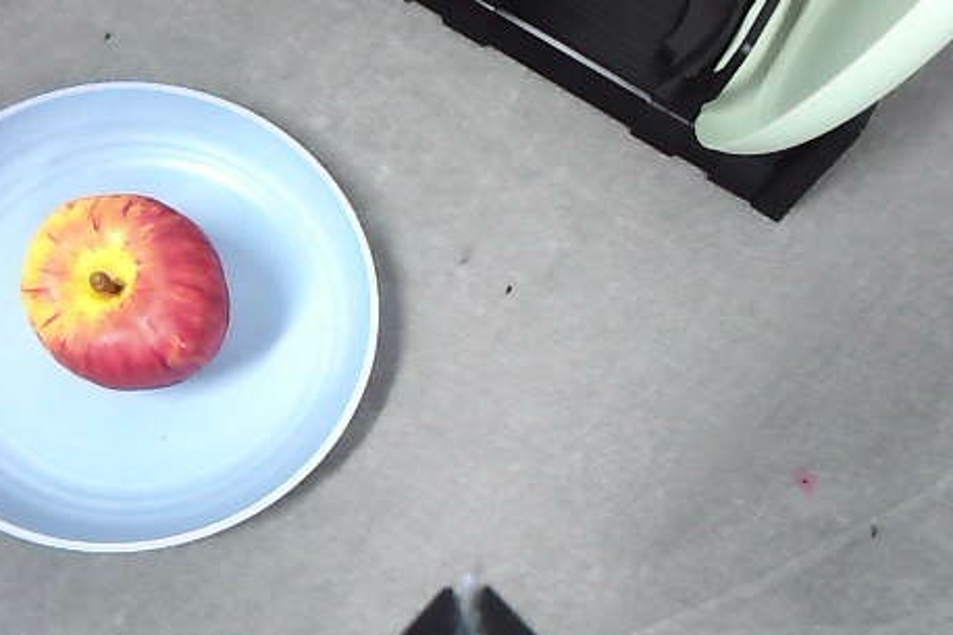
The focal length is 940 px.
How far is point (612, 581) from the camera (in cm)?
40.5
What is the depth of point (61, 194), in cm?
41.3
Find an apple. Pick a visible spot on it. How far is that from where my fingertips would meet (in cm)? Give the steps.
Where the fingertips would meet: at (469, 611), depth ≈ 13.4 cm
Apple: at (127, 298), depth ≈ 34.3 cm
Ahead = object depth - fingertip depth = 34.3 - 13.4 = 20.9 cm
Right of the fingertips ≈ -12.4 cm
Down from the fingertips ≈ -7.4 cm
Straight-line distance = sqrt(ahead^2 + right^2 + down^2) = sqrt(20.9^2 + (-12.4)^2 + (-7.4)^2) = 25.4 cm
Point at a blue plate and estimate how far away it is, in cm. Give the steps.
Pixel: (67, 463)
Opposite edges: (118, 84), (118, 550)
Size in pixels = 550 - 84 = 466 px
Real size ≈ 19.9 cm
Depth = focal length * real size / size in pixels = 940 * 19.9 / 466 = 40.1 cm
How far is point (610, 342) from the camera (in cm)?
43.1
